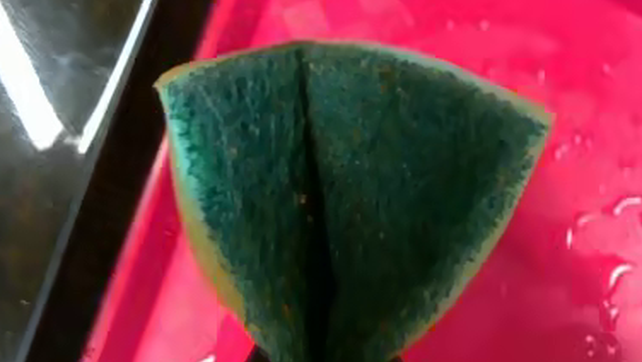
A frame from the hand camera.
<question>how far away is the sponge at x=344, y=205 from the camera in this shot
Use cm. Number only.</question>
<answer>7.8</answer>
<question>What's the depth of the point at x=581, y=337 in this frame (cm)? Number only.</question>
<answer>19.8</answer>
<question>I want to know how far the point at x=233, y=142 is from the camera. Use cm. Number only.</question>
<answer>7.5</answer>
